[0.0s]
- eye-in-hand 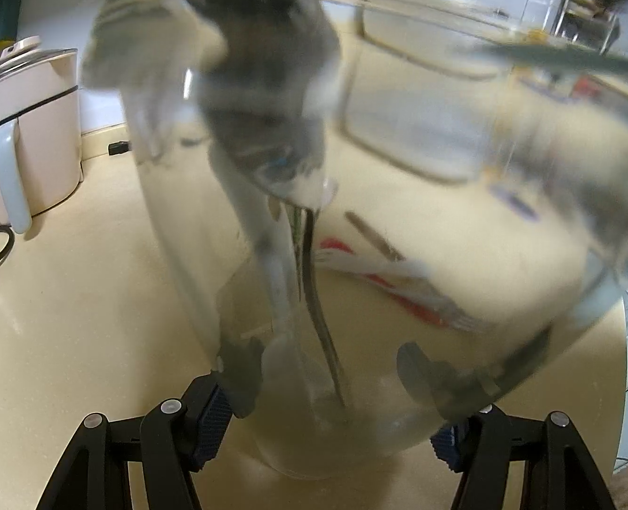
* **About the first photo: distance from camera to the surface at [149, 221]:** 9.8 inches
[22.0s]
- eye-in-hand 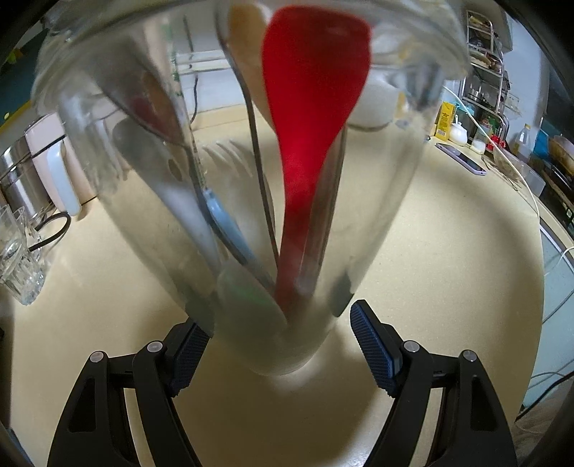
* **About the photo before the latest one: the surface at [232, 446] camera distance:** 4.6 inches
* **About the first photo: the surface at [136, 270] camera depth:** 7.8 inches
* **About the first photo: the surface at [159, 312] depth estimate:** 6.8 inches
